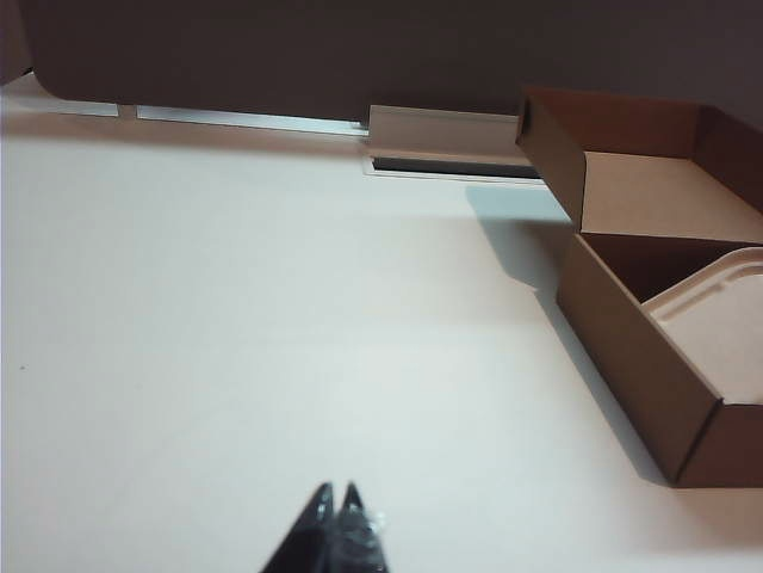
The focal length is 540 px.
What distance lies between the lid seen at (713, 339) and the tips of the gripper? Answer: 36.5 cm
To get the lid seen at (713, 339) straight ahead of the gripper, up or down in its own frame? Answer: down
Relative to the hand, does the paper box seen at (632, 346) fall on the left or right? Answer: right
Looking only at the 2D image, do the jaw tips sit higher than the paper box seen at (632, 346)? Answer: no
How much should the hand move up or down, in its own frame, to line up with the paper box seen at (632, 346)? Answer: down 11.5 cm
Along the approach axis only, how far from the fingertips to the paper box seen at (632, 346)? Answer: 21.3 cm
